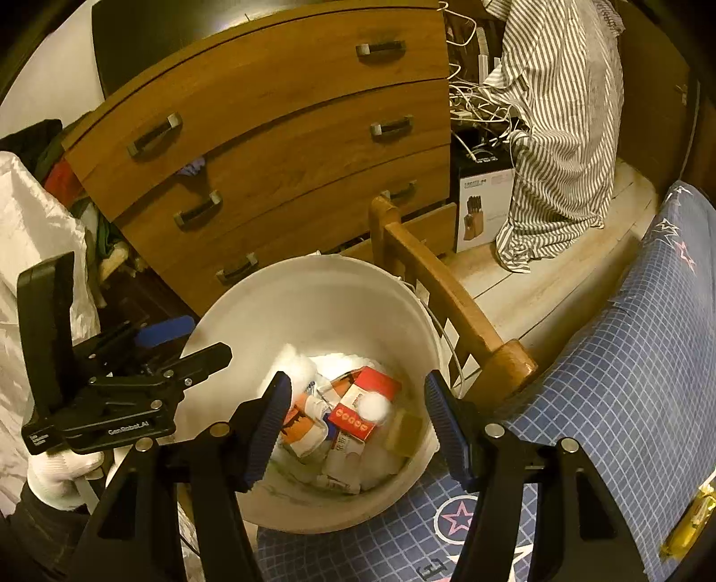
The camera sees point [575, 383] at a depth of 175 mm.
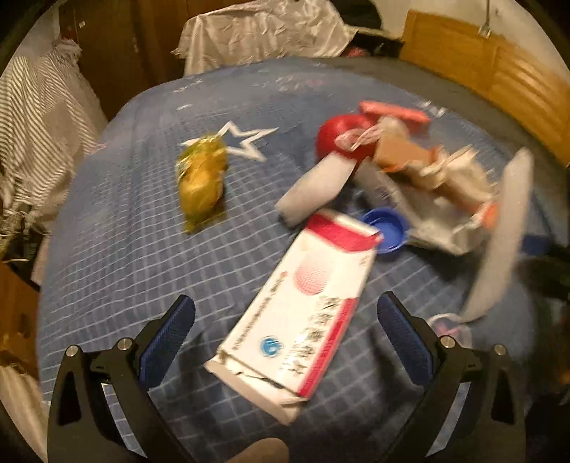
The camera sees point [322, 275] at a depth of 132 mm.
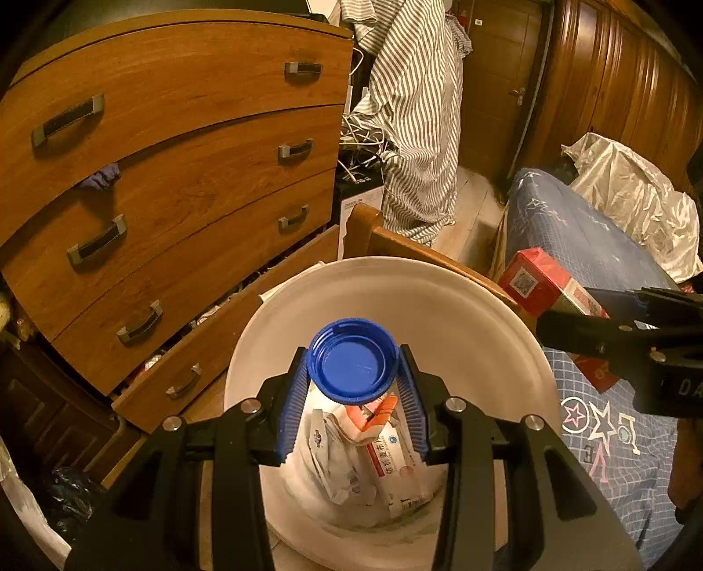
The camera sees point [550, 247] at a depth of 380 mm.
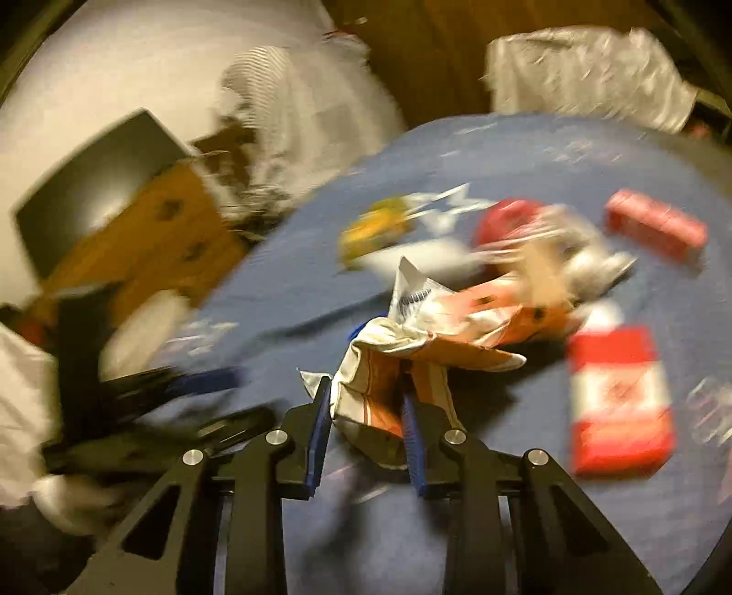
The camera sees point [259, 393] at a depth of 215 mm.
